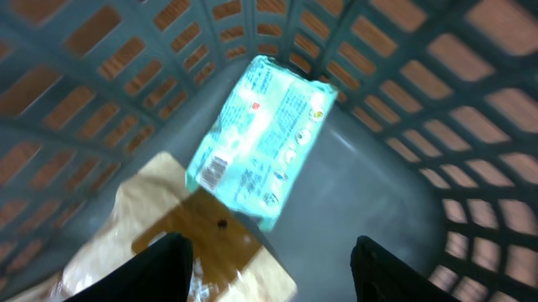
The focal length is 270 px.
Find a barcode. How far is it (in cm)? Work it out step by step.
Location: (213, 171)
Endpoints: (204, 187), (220, 159)
Size in the image = sqrt((220 - 204)**2 + (187 - 159)**2) = 32 px
Actual size ~ 2.4 cm
Depth = focal length * actual size / size in the image = 270 * 2.4 / 32 = 20.2 cm
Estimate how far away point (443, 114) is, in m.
0.149
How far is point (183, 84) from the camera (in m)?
0.195
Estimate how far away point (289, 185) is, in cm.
20.3
